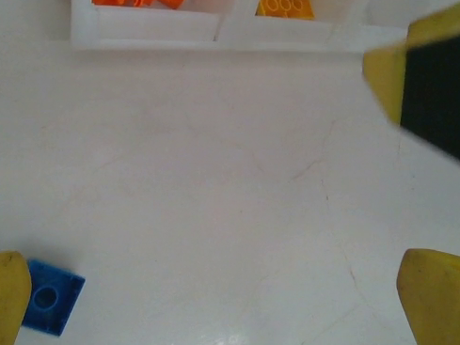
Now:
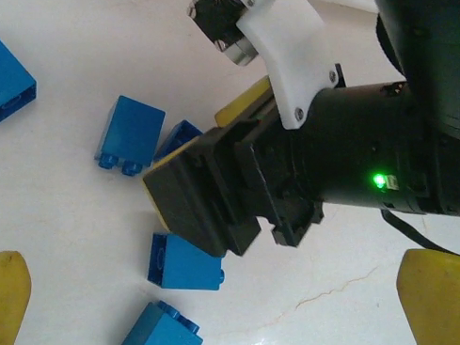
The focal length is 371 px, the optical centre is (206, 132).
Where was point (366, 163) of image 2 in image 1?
moved
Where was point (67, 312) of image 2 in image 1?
out of view
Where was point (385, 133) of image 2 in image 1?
moved
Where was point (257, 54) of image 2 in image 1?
moved
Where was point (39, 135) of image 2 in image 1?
out of view
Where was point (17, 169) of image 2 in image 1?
out of view
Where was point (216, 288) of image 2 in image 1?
out of view
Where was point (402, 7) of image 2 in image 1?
moved
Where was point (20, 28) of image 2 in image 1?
out of view
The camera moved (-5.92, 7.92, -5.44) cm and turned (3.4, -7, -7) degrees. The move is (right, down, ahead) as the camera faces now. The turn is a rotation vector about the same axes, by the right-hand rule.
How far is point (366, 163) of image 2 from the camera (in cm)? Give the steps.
In image 1: it moved, so can't triangulate
Estimated depth ~ 14.3 cm
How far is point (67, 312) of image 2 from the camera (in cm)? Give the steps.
In image 1: out of view, so can't triangulate
Estimated depth ~ 22.2 cm
